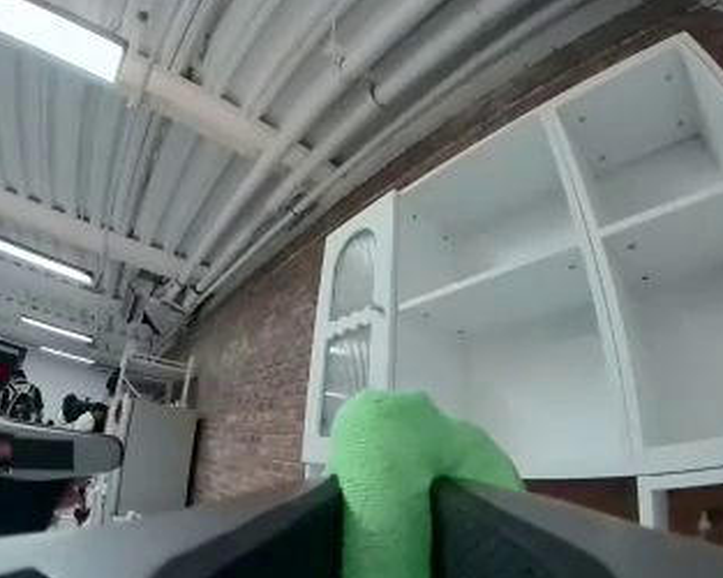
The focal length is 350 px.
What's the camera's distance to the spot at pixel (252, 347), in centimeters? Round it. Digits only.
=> 221
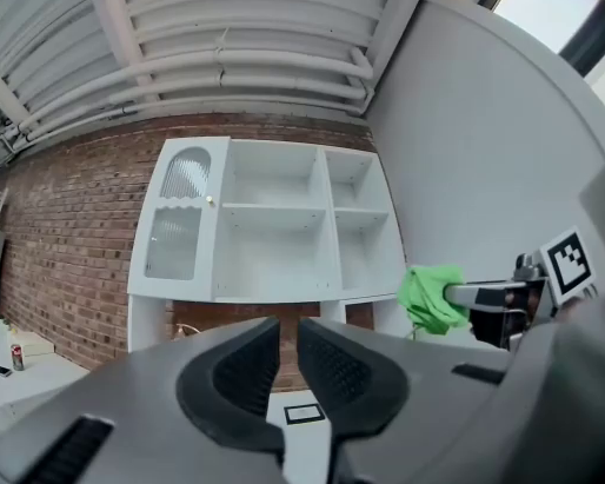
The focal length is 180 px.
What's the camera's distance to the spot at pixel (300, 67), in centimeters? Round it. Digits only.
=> 81
